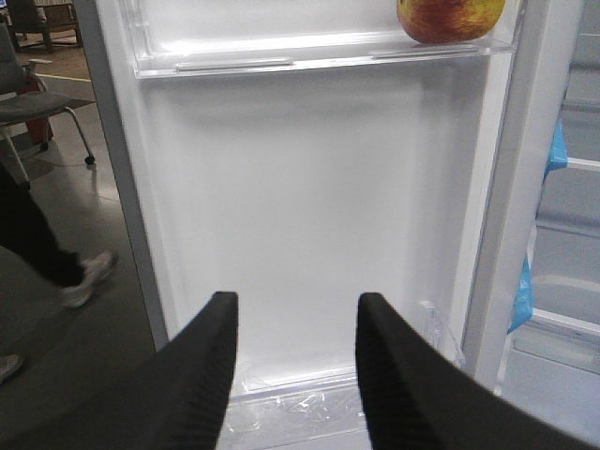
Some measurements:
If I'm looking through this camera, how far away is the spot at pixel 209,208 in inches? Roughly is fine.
Roughly 17 in
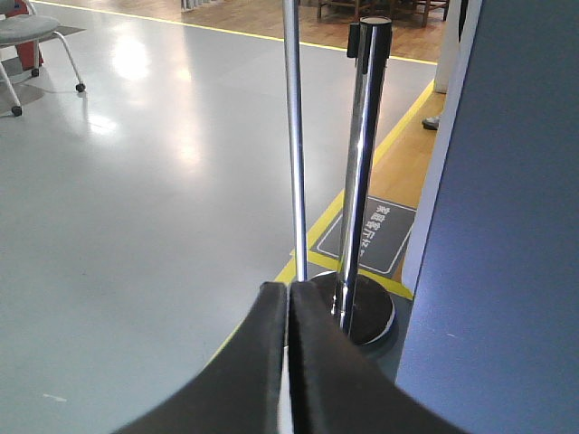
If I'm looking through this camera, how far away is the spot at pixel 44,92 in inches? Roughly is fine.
Roughly 116 in
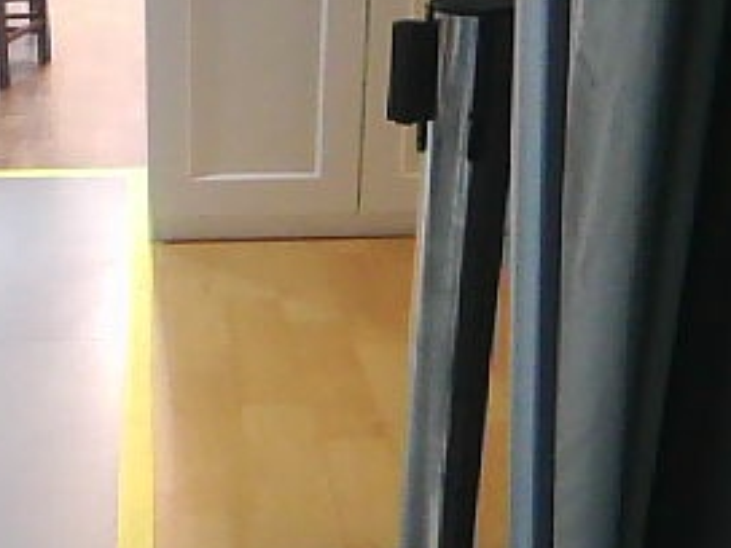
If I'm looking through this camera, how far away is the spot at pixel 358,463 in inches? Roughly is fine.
Roughly 77 in
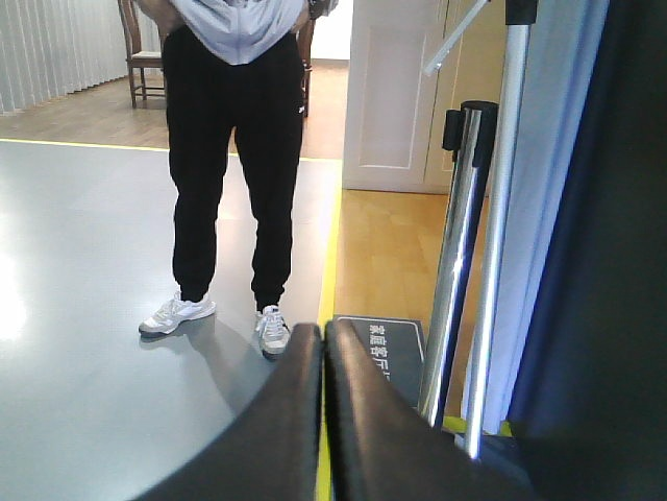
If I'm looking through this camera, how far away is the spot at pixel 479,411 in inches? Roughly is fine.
Roughly 30 in
